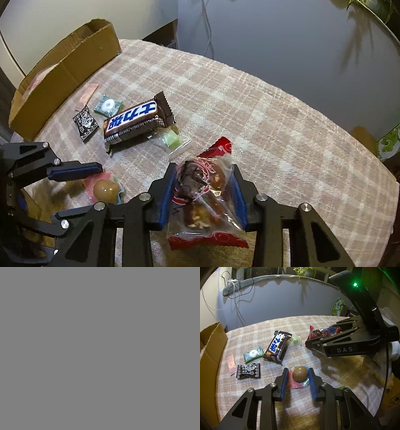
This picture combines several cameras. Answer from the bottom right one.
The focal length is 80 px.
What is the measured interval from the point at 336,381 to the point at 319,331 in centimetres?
10.6

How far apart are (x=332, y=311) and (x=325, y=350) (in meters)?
0.926

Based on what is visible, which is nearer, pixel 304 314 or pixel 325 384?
pixel 325 384

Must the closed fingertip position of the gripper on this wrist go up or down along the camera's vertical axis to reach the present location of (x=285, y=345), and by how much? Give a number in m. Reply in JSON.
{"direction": "up", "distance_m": 0.046}

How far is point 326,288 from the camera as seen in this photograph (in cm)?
55.7

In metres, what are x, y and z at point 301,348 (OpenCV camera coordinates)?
(0.006, -0.003, 0.172)

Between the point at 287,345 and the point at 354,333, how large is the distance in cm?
13.6

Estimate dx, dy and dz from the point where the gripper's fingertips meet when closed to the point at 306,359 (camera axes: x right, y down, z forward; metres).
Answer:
(0.017, -0.017, 0.025)

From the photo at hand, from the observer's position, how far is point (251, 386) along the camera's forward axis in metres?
0.103

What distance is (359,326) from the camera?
84 millimetres

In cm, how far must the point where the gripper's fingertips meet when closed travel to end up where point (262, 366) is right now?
6.8

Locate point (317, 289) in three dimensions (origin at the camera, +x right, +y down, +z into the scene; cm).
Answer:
(17.9, -57.5, 54.7)

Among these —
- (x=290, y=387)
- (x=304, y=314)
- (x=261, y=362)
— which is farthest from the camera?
(x=304, y=314)

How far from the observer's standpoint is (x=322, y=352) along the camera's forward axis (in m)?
0.172

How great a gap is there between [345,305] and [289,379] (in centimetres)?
118.9

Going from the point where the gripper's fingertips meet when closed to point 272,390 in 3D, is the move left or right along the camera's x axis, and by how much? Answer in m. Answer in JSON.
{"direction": "left", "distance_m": 0.027}

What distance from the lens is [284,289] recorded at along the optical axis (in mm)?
463

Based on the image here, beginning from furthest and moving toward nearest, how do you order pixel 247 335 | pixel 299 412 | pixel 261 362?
pixel 247 335
pixel 261 362
pixel 299 412

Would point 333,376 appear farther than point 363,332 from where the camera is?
Yes

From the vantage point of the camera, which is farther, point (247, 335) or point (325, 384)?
point (247, 335)

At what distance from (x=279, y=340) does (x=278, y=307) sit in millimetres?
550

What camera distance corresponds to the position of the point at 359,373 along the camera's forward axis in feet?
0.468

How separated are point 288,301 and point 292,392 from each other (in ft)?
2.162

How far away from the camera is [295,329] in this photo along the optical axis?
0.215 m

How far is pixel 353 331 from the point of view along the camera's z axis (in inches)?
3.43

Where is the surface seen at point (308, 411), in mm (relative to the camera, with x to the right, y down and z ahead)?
(15, 94, 90)

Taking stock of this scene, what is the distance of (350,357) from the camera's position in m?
0.173
